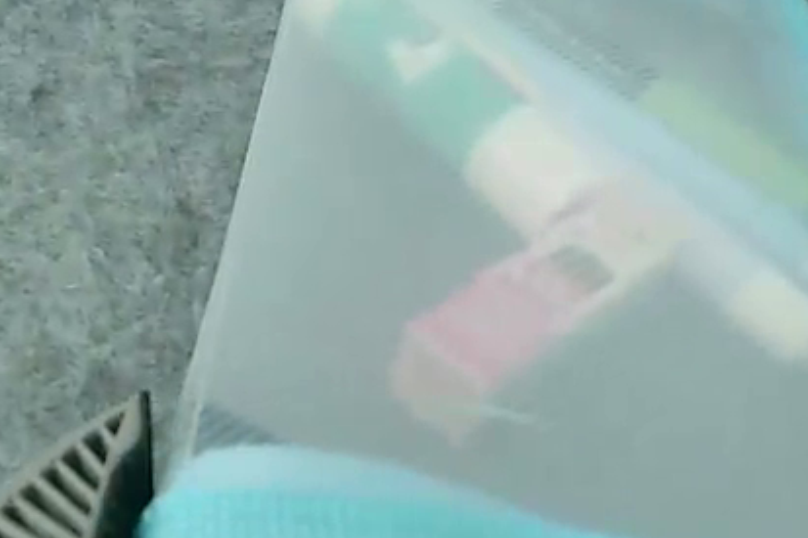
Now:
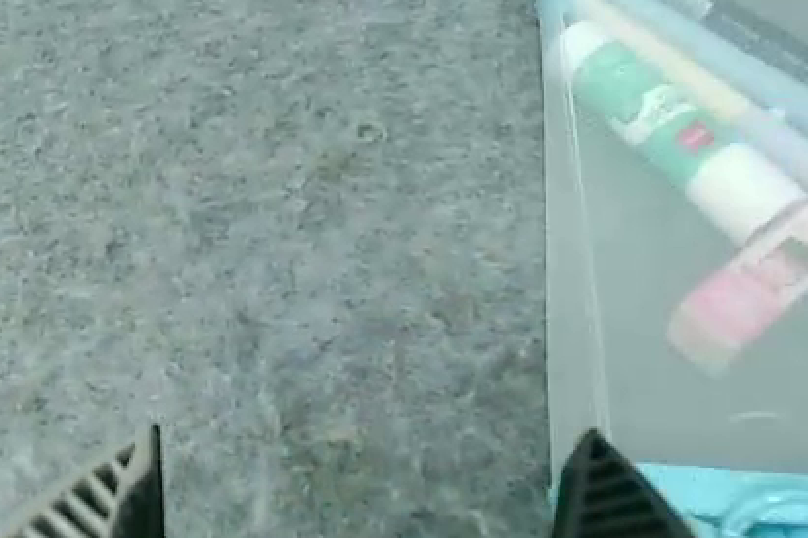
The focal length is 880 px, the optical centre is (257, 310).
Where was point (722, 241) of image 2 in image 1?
moved
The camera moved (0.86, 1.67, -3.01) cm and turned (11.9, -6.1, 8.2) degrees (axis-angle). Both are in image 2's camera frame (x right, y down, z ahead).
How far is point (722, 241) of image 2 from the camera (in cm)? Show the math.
In image 1: it moved, so can't triangulate
Depth: about 21.3 cm
